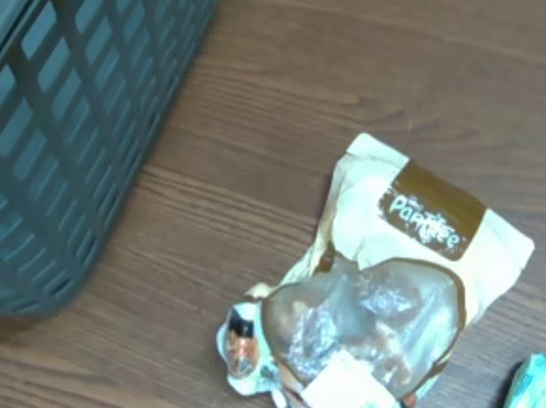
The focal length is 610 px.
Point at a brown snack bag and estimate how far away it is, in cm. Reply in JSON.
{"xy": [337, 339], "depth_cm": 38.8}
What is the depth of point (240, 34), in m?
0.56
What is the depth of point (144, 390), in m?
0.41
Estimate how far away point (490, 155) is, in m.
0.49
